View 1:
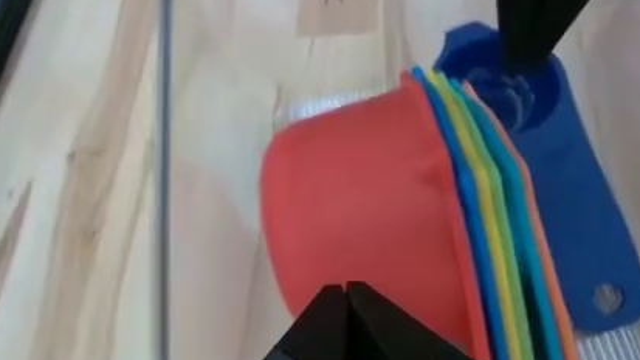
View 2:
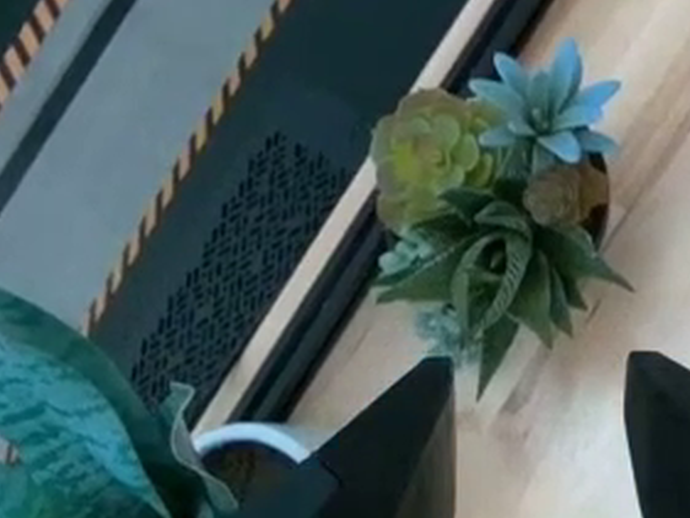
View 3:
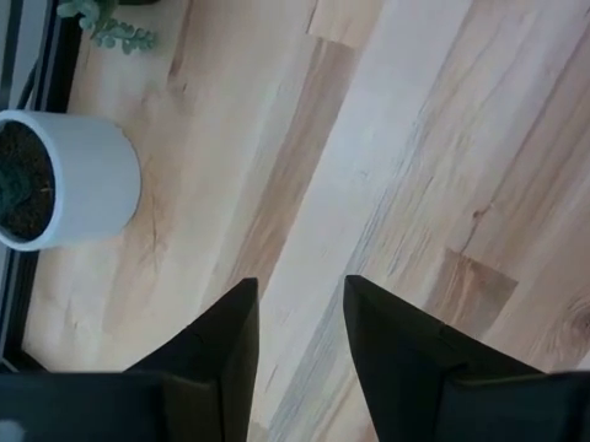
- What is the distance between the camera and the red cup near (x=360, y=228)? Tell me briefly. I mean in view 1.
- 12.6 cm, roughly.
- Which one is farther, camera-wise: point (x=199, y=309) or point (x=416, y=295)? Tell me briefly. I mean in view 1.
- point (x=199, y=309)
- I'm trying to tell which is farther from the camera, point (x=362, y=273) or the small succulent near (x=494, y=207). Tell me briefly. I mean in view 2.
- Looks like point (x=362, y=273).
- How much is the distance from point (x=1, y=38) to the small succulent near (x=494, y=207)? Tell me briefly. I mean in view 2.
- I get 197.0 cm.
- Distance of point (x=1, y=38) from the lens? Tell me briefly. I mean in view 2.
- Approximately 199.2 cm.
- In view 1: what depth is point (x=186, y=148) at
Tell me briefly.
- Maybe 25.0 cm.
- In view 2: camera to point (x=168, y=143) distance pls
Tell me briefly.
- Around 168.4 cm.
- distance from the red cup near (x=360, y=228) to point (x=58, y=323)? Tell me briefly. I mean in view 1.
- About 16.3 cm apart.
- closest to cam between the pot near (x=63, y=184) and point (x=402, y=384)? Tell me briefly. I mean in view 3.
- Point (x=402, y=384), by the look of it.
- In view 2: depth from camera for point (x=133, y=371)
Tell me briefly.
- Roughly 84.1 cm from the viewpoint.
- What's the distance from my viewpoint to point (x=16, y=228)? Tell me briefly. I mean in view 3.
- Approximately 27.3 cm.
